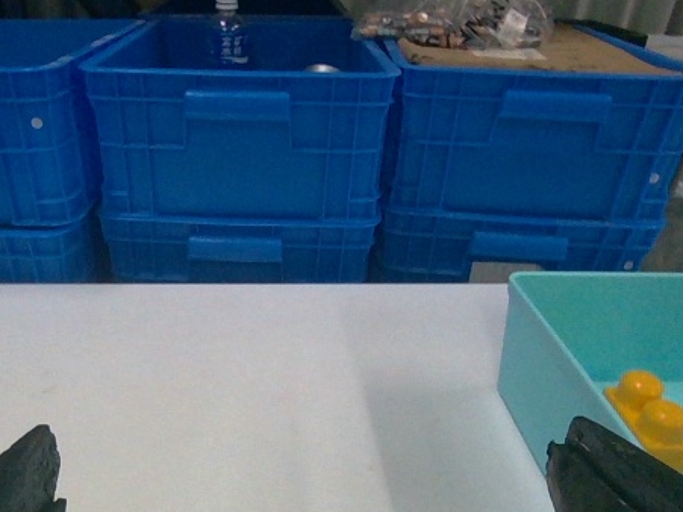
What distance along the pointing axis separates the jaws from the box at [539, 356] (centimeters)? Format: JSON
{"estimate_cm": 25.6}
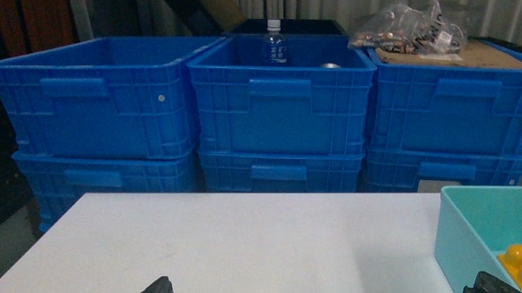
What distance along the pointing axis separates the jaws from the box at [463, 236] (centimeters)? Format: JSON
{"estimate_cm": 24.8}
